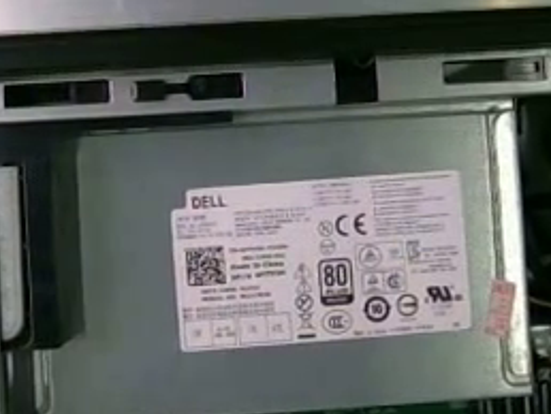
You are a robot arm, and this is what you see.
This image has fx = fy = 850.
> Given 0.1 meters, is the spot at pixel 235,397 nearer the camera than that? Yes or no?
no
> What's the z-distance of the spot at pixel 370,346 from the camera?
about 0.227 meters
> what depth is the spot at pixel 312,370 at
about 0.226 meters
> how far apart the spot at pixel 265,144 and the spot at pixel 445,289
about 0.061 meters
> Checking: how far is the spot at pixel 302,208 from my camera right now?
about 0.224 meters
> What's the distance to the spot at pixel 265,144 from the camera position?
about 0.222 meters
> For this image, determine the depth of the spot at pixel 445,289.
about 0.228 meters
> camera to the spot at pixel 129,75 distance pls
about 0.210 meters
